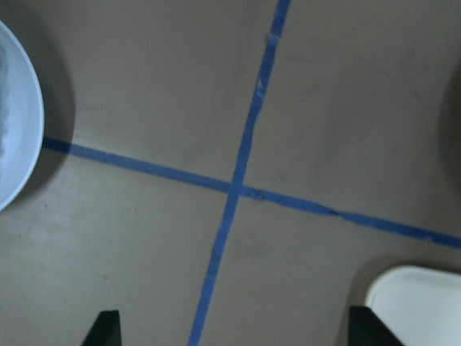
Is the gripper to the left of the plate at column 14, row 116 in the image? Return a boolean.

false

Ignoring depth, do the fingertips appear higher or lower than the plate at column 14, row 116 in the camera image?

lower

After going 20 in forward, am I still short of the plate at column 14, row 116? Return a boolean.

false

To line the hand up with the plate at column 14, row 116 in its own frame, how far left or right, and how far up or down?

left: 7.0 in, up: 3.7 in

